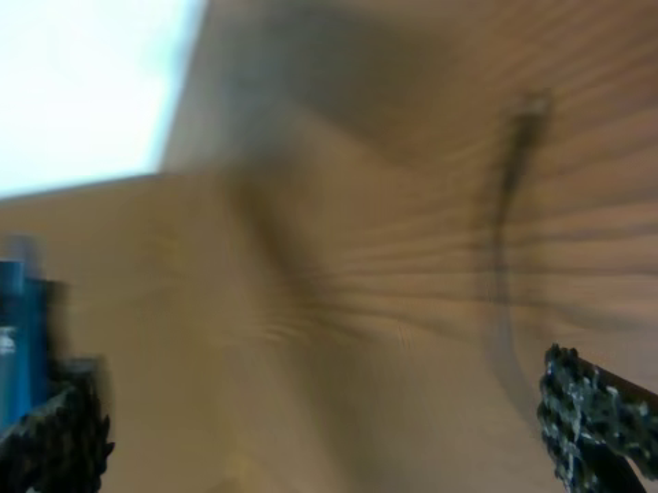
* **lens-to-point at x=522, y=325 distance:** 20.3 centimeters
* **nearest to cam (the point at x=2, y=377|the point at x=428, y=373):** the point at x=2, y=377
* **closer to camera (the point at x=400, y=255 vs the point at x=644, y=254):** the point at x=644, y=254
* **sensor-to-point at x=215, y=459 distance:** 80.7 centimeters
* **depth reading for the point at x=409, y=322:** 27.3 centimeters
